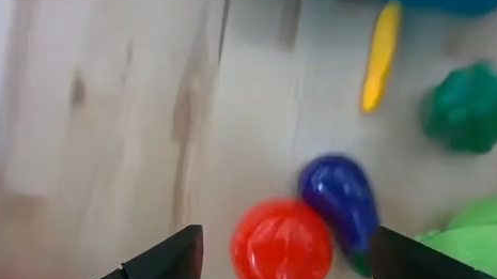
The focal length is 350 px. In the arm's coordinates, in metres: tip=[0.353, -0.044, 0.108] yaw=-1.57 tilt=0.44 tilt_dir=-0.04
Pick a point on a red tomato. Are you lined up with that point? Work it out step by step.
Red tomato: at (281, 249)
Going straight down, the gripper lands at: (272, 228)
Error right in the image: about 0.005 m
Error up in the image: about -0.011 m
Image right, in the arm's axes = (cos(yaw), sin(yaw)) = (cos(-1.57), sin(-1.57)) = (0.001, -1.000)
Image up, in the arm's axes = (-sin(yaw), cos(yaw)) = (1.000, 0.001)
Move = error right * image right + error up * image up = 0.005 * (0.001, -1.000) + (-0.011) * (1.000, 0.001) = (-0.011, -0.005) m
New position = tip + move = (0.353, -0.044) + (-0.011, -0.005) = (0.342, -0.049) m
Length of the move = sqrt((-0.011)^2 + (-0.005)^2) = 0.012 m
Lined up (within 0.02 m)? 0.012 < 0.02, so yes
